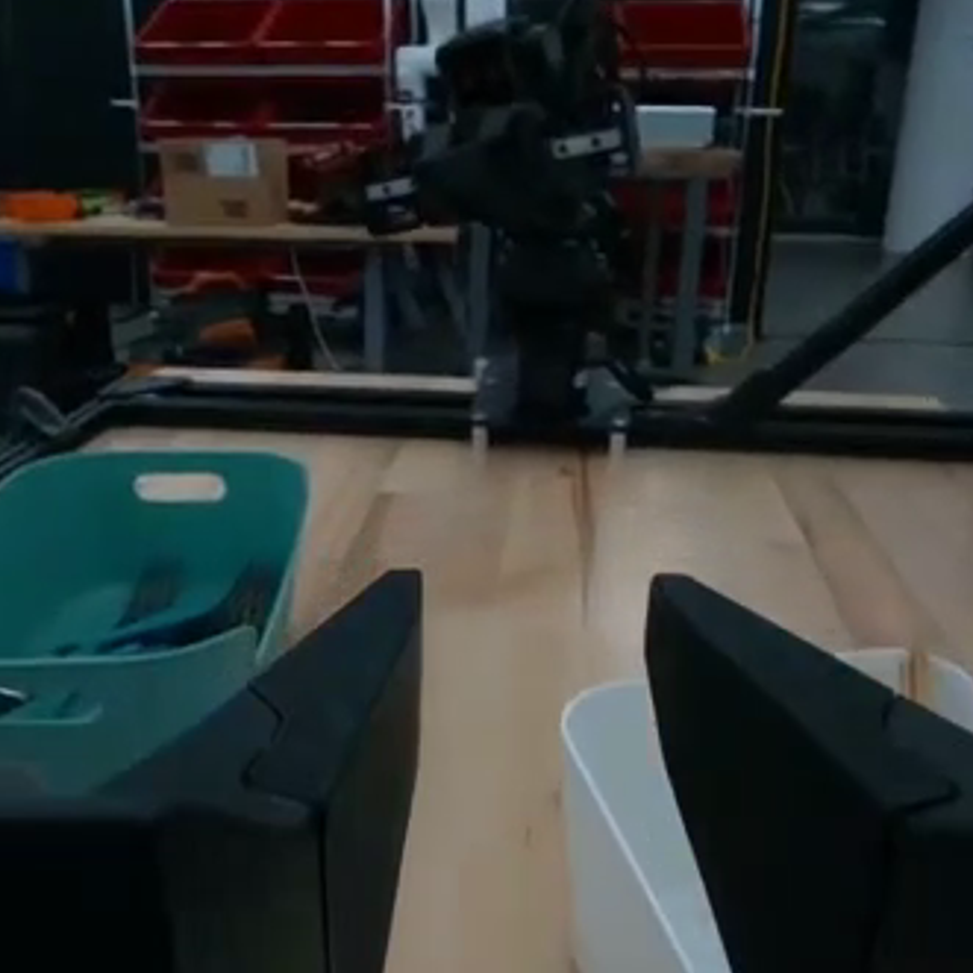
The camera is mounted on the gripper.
[request] Advance the TCP 47 cm along its approach direction: would it remain short of the teal bin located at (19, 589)?
[reply] No.
[request] Which way to the teal bin from the tool tip, left or right?
[reply] left
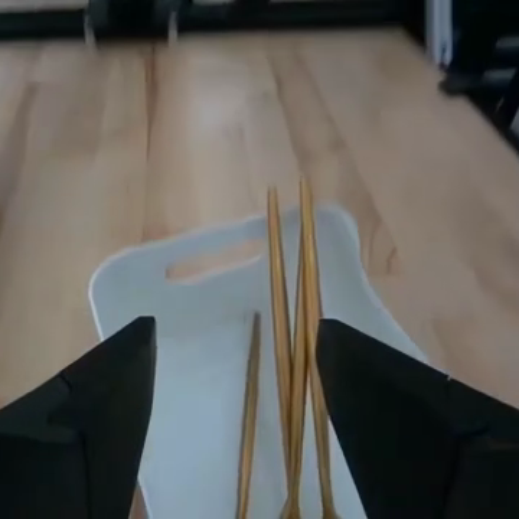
[request] Advance the TCP 37 cm along its approach direction: would it remain short of the white tray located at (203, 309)?
[reply] No.
